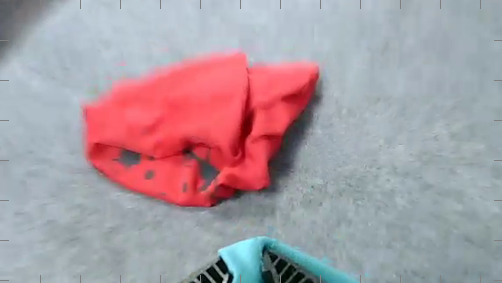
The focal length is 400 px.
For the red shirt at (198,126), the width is 0.187 m.
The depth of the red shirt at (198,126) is 0.327 m.
